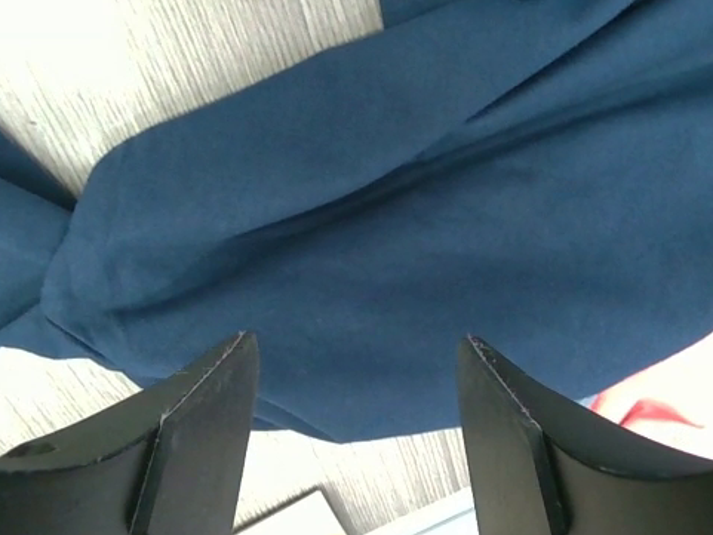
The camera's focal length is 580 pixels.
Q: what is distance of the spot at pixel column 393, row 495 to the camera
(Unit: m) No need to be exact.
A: approx. 0.38 metres
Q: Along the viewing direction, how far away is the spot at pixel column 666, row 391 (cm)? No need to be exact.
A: approx. 33 centimetres
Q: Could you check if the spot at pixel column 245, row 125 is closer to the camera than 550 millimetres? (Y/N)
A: Y
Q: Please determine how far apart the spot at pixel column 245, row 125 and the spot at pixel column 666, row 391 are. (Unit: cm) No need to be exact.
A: approx. 27 centimetres
